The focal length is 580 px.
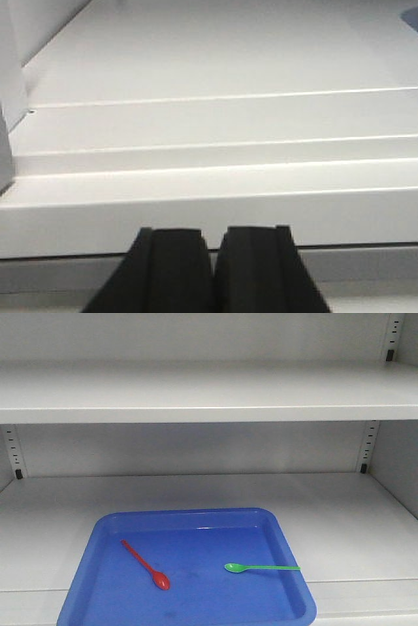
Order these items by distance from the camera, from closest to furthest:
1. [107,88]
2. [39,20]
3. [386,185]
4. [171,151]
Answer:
[386,185] → [171,151] → [107,88] → [39,20]

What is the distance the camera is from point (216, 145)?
0.774ft

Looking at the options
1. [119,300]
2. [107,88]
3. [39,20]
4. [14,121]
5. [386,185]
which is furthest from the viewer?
[39,20]

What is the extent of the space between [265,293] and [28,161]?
0.17m

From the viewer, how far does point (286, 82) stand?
0.30 metres

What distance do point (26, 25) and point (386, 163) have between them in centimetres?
24.3

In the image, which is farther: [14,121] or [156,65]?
[156,65]

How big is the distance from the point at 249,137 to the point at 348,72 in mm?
94

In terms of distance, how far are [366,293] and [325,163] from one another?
5.4cm

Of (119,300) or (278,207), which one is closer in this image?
(119,300)

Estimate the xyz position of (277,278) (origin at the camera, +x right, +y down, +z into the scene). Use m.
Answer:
(0.011, 0.020, 0.096)

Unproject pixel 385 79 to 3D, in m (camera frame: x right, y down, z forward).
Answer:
(0.089, -0.039, 0.292)

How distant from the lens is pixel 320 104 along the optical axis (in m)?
0.27

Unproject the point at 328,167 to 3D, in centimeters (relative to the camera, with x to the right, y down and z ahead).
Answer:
(4.7, 0.4, 23.0)

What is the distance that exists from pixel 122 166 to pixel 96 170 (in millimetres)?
11

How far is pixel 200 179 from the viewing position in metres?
0.23

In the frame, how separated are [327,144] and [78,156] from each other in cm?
10.1

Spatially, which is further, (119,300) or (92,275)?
(92,275)

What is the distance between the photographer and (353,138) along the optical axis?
0.23 m

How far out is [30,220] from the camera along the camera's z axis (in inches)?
8.66

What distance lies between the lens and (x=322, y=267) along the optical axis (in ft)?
0.74

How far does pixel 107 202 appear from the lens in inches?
8.53

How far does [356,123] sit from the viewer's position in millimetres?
247
